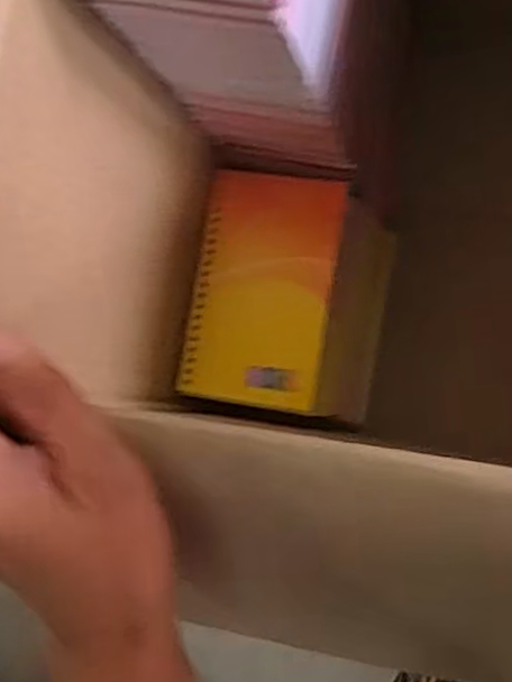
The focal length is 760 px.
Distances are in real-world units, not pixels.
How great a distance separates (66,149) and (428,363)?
28.7cm

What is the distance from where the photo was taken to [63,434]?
241mm

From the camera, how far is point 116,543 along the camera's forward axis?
0.242 metres

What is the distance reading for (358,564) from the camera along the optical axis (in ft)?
0.883

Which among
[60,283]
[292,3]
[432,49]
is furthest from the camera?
[432,49]

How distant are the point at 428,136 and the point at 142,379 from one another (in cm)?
25.4

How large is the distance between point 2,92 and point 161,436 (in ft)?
0.448

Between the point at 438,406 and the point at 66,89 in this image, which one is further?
the point at 438,406

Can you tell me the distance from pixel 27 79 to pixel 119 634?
19.8cm

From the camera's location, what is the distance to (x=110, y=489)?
0.794ft

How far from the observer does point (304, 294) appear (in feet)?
1.421

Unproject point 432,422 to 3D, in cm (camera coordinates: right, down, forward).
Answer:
(12.2, 5.6, 51.3)

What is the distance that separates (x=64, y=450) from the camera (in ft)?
0.786

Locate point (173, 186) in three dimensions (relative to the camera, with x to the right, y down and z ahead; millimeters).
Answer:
(-40, -80, 410)

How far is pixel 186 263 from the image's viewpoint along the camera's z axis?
44.7cm

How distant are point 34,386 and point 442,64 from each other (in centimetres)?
36.8

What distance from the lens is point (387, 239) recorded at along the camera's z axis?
0.506 metres

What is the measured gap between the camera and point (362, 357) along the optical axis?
19.21 inches

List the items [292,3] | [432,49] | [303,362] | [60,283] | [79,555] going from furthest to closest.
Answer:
[432,49] > [303,362] > [60,283] > [292,3] > [79,555]

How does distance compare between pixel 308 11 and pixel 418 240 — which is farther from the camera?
pixel 418 240

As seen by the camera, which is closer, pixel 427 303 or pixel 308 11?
pixel 308 11

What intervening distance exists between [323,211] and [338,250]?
0.023m

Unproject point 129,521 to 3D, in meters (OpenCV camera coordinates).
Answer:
(-0.037, 0.055, 0.244)
